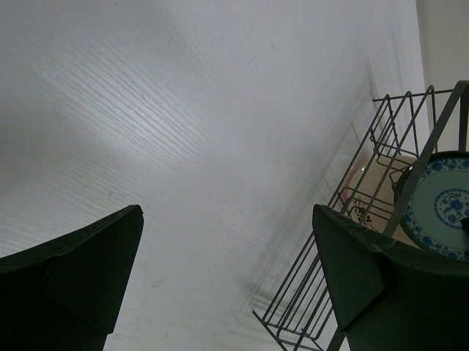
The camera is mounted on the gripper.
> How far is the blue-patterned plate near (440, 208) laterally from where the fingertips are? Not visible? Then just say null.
27.4 centimetres to the right
